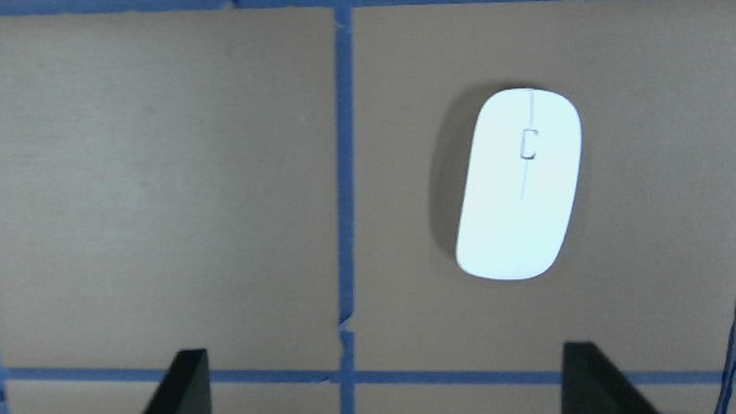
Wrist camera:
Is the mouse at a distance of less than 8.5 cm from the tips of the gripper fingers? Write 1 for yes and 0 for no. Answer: 0
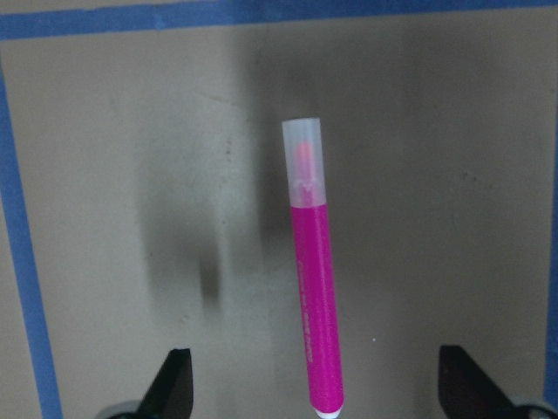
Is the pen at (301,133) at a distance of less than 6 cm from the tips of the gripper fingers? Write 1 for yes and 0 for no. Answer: 0
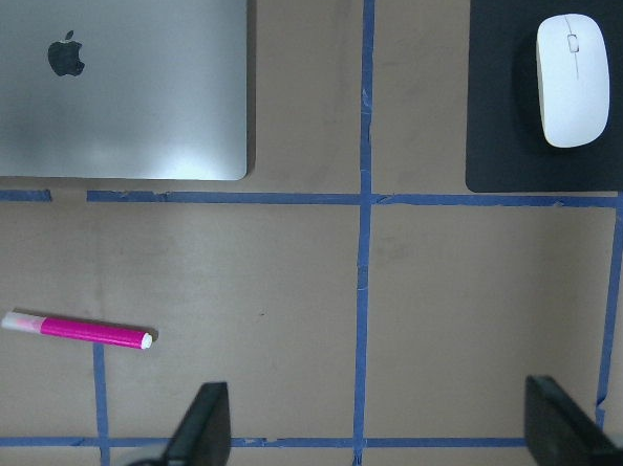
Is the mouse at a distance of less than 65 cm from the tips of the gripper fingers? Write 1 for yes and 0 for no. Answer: 1
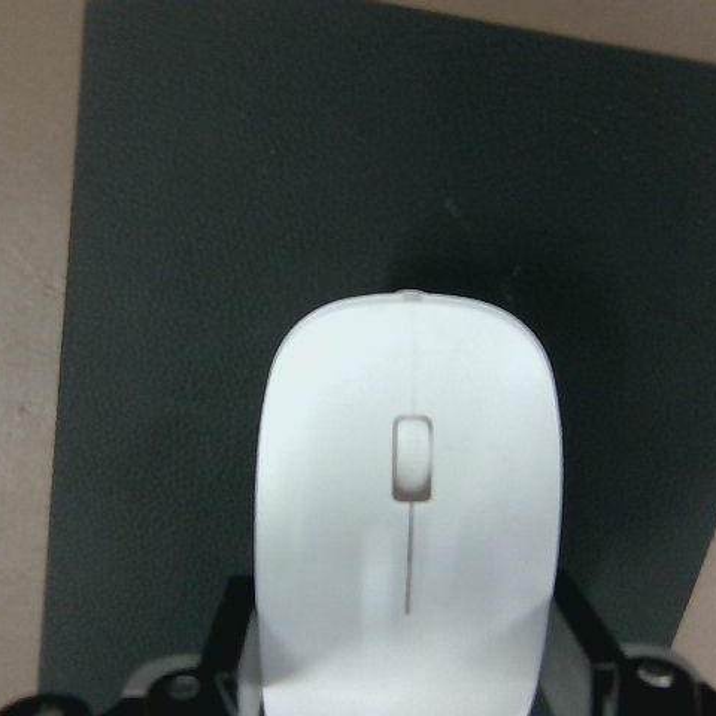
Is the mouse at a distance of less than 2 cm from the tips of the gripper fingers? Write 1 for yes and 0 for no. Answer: 0
